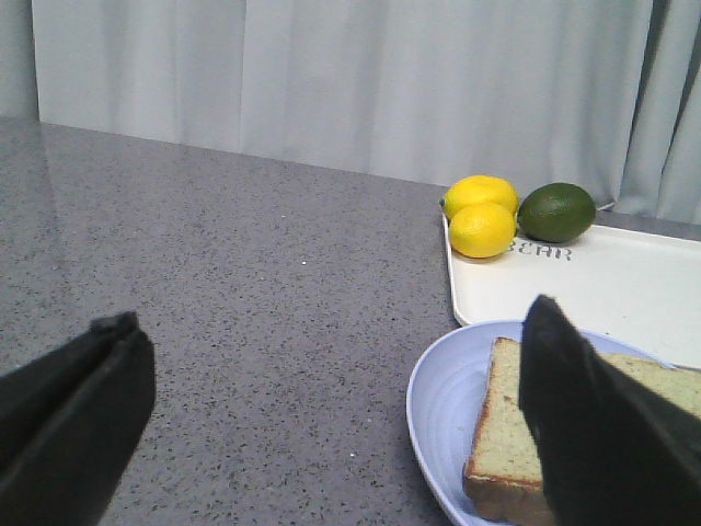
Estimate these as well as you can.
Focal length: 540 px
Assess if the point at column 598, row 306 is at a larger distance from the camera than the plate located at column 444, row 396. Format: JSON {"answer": true}
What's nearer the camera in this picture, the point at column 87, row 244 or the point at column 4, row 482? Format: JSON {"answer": "point at column 4, row 482"}
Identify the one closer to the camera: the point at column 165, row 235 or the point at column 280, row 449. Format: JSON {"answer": "point at column 280, row 449"}
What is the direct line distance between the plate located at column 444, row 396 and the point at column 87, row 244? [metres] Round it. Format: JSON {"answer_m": 0.34}
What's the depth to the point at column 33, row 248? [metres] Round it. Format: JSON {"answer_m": 0.47}
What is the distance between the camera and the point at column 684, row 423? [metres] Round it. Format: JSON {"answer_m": 0.07}
